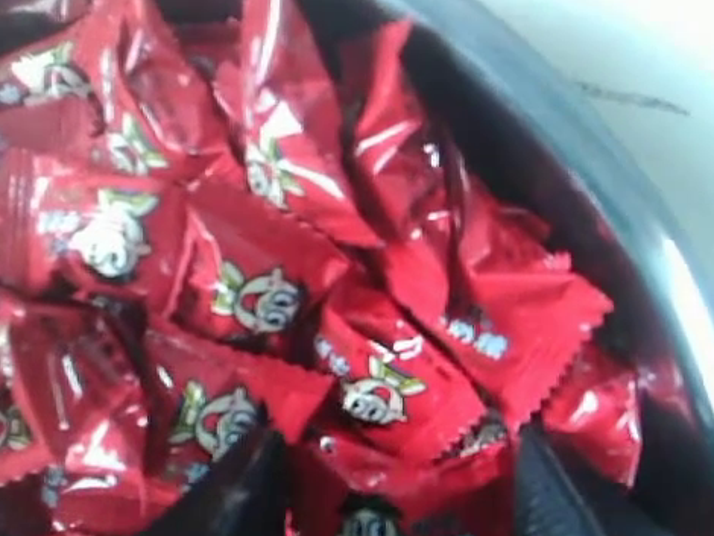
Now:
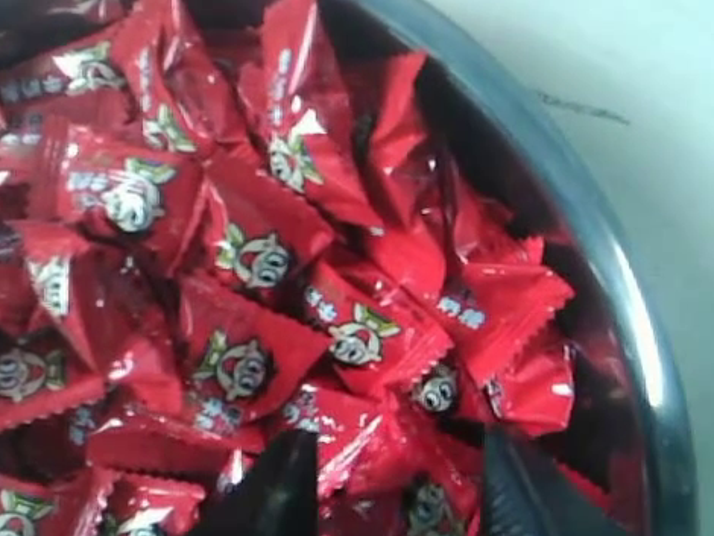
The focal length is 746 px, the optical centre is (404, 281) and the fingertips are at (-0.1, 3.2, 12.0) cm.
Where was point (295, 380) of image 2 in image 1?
[296, 432]
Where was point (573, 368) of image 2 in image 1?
[640, 409]
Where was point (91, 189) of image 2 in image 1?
[63, 229]
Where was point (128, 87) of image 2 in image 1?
[94, 94]
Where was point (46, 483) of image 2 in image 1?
out of view
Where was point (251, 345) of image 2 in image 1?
[237, 395]
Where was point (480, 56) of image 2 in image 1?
[499, 33]
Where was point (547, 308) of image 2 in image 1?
[581, 327]
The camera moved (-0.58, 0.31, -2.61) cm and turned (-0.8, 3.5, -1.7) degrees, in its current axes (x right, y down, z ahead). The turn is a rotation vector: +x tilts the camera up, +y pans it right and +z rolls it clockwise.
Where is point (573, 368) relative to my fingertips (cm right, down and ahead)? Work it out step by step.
Same point in image 1: (640, 409)
Lens distortion: small
Without the rotation = (640, 409) rotated by (0.8, -3.5, 1.7) degrees = (587, 402)
Shift in y = 402 - 368 = 34 px
Pixels from centre = 402 - 281 = 121 px
Depth = (focal length * move down - pixels from centre * move ahead) / shift = (746 * 0.31 - 121 * (-2.61)) / 34 = (231.26 - (-315.81)) / 34 = 547.07 / 34 = 16.1 cm
Right of the camera = (x - centre x) * depth / focal length = (573 - 404) * 16.1 / 746 = 3.6 cm
Down from the camera = (y - centre y) * depth / focal length = (368 - 281) * 16.1 / 746 = 1.9 cm
Offset = (right, down, depth) - fingertips = (3.6, 1.9, 16.1) - (-0.1, 3.2, 12.0) = (3.7, -1.3, 4.1) cm
Between the fingers? no
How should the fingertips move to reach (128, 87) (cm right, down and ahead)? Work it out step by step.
Same point in image 1: (94, 94)
Lens distortion: small
Without the rotation = (94, 94) rotated by (0.8, -3.5, 1.7) degrees = (44, 67)
Shift in x = 44 - 128 = -84 px
Pixels from centre = 44 - 404 = -360 px
Depth = (focal length * move right - pixels from centre * move ahead) / shift = (746 * (-0.58) - (-360) * (-2.61)) / (-84) = (-432.68 - 939.6) / (-84) = -1372.28 / (-84) = 16.3 cm
Right of the camera = (x - centre x) * depth / focal length = (128 - 404) * 16.3 / 746 = -6.0 cm
Down from the camera = (y - centre y) * depth / focal length = (87 - 281) * 16.3 / 746 = -4.2 cm
Offset = (right, down, depth) - fingertips = (-6.0, -4.2, 16.3) - (-0.1, 3.2, 12.0) = (-5.9, -7.4, 4.3) cm
Between the fingers? no
